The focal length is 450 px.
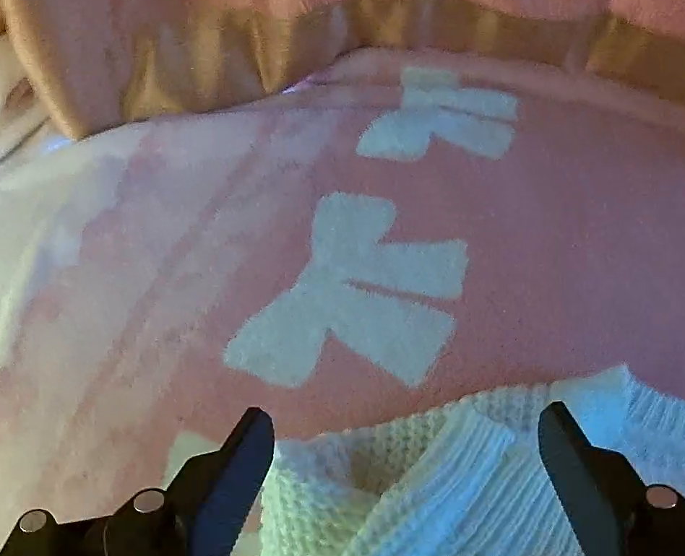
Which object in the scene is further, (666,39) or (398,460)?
(666,39)

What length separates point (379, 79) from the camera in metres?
0.28

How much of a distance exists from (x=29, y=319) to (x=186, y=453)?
13.3 cm

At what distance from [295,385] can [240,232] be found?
0.282 ft

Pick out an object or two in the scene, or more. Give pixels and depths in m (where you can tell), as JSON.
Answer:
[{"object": "bedspread", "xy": [622, 270], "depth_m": 0.182}, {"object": "sweater", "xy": [434, 544]}]

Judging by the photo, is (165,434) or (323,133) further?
(323,133)

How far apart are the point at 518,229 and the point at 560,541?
0.469 feet

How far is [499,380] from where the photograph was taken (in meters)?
0.16

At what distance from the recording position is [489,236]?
0.20 m

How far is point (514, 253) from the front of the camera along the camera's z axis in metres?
0.20

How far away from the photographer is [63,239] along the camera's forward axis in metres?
0.23

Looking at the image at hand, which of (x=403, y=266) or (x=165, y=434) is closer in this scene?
(x=165, y=434)

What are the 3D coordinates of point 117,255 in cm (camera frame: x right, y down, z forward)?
(-12.3, -1.3, 22.0)

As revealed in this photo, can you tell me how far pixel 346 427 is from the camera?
16.1 cm

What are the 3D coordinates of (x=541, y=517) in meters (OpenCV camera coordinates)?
(0.061, 0.076, 0.115)

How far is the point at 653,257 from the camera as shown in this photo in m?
0.18

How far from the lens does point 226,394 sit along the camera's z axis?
174 millimetres

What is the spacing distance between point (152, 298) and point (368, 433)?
12.4 cm
